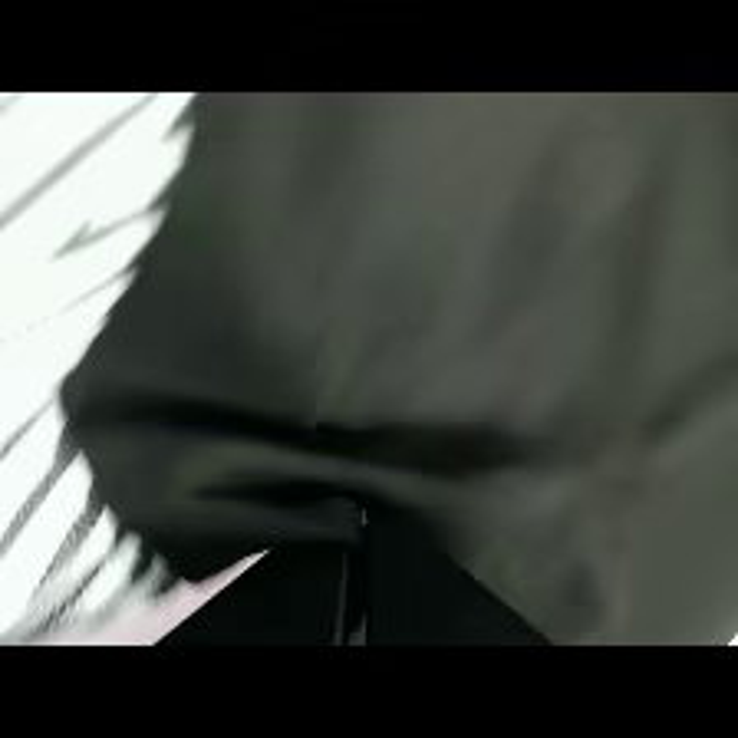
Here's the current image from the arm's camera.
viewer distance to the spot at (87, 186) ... 89 millimetres
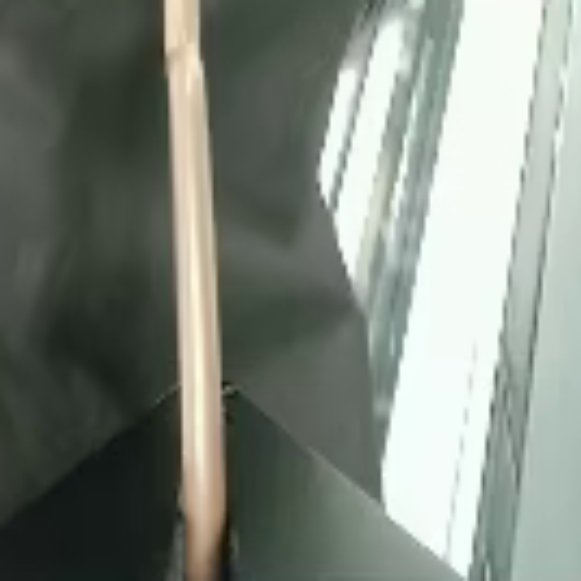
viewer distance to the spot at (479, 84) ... 514 millimetres
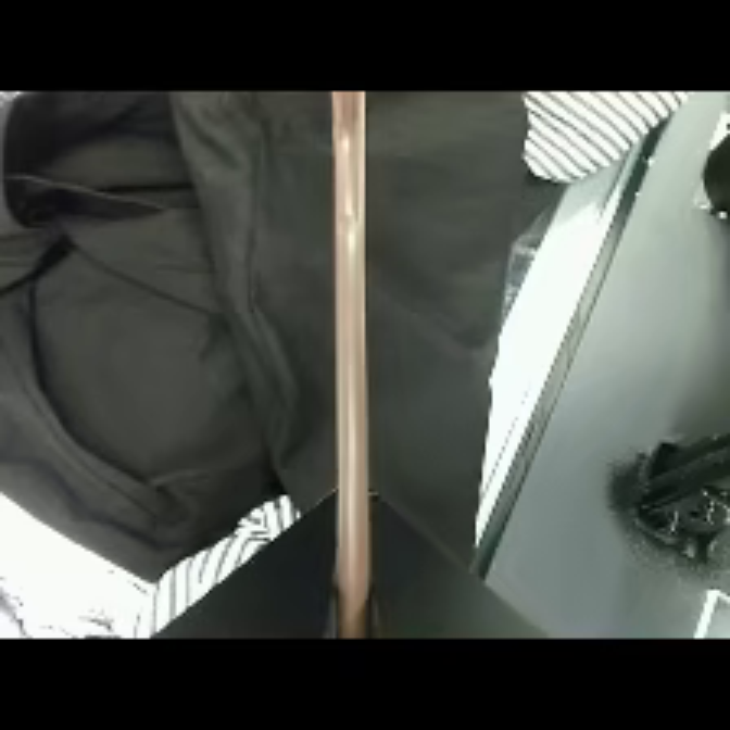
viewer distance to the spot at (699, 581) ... 465 millimetres
